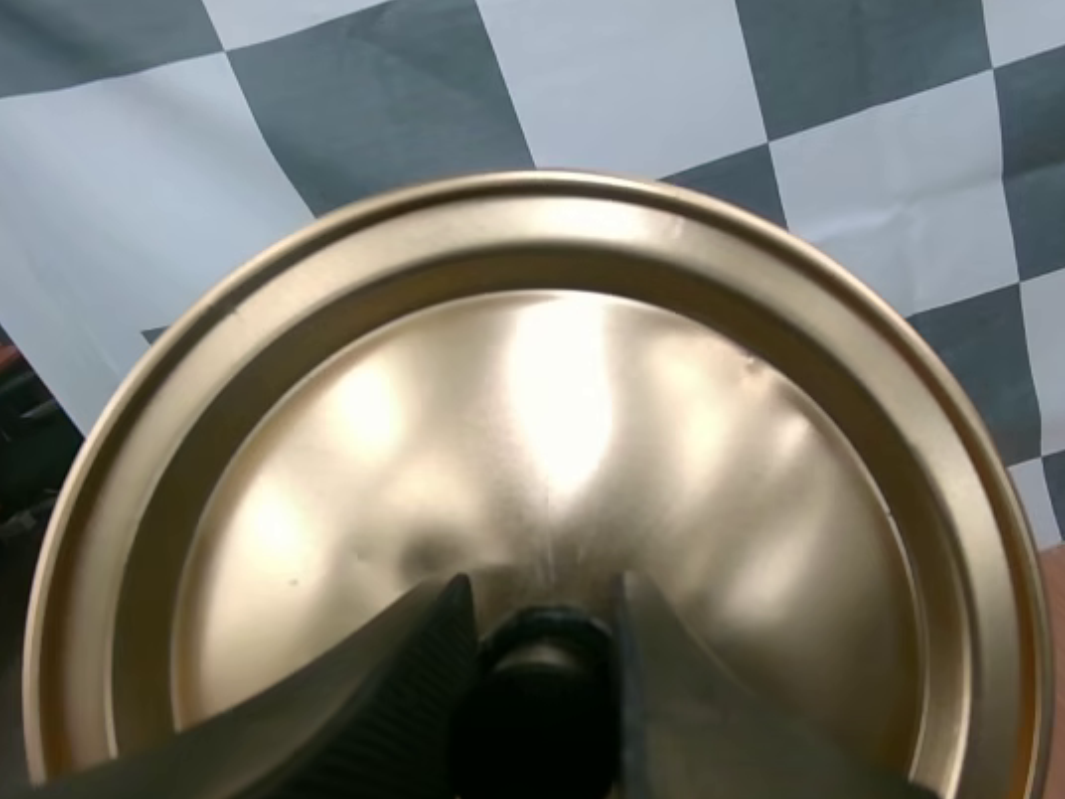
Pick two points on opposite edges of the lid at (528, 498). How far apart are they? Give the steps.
True span: about 17.3 cm
Edge pixels: (82, 453), (1031, 549)
Span in the image = sqrt((1031 - 82)^2 + (549 - 453)^2) = 954 px
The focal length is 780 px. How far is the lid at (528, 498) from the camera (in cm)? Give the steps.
Distance from the camera = focal length * true span / span in the image = 780 * 17.3 / 954 = 14.1 cm
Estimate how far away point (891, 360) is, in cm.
14.5
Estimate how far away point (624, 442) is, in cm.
14.6
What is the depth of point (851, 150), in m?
0.531
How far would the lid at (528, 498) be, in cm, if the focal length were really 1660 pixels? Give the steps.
Distance from the camera = focal length * true span / span in the image = 1660 * 17.3 / 954 = 30.1 cm
